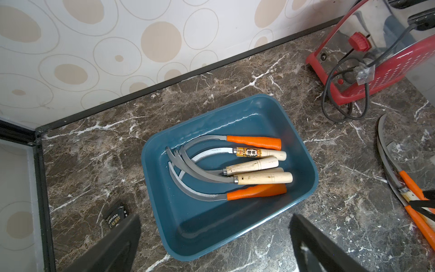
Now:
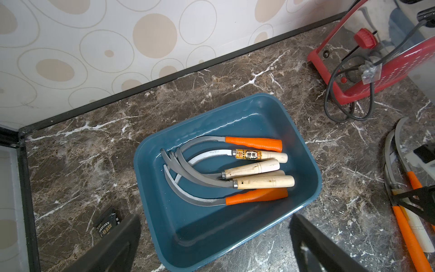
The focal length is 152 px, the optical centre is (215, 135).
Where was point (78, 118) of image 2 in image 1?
[89, 118]
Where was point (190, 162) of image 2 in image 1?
[193, 159]
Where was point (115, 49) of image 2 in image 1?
[125, 54]
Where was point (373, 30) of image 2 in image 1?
[366, 34]
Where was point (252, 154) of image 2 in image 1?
[252, 151]
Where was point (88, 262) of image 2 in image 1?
on the gripper
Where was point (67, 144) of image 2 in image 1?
[79, 142]
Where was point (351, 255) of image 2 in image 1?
[349, 250]
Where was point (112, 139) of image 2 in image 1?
[120, 138]
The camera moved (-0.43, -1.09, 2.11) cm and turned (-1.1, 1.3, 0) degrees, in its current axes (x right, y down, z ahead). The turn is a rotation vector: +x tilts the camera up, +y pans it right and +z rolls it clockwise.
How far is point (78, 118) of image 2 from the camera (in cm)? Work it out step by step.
Same point in image 1: (89, 118)
Lens distortion: small
With the camera's turn undone = (89, 118) rotated by (1.1, -1.3, 0) degrees = (83, 115)
Shift in x = 83 - 78 = 5 px, too small to triangulate
Depth by eye ≈ 39.6 cm
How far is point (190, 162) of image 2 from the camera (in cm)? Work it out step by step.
Same point in image 1: (193, 159)
Lens distortion: small
With the camera's turn undone = (193, 159) rotated by (1.1, -1.3, 0) degrees = (190, 156)
Shift in y = 156 - 162 = -6 px, too small to triangulate
Depth by eye ≈ 36.8 cm
